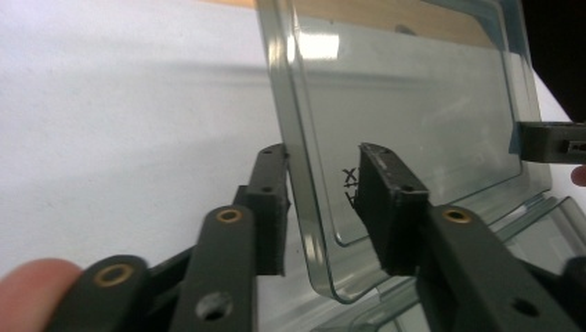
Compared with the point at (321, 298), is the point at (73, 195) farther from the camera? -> no
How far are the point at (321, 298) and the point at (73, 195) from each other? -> about 9.9 cm
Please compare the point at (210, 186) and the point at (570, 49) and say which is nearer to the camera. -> the point at (210, 186)
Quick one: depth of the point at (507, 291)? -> about 5.0 cm
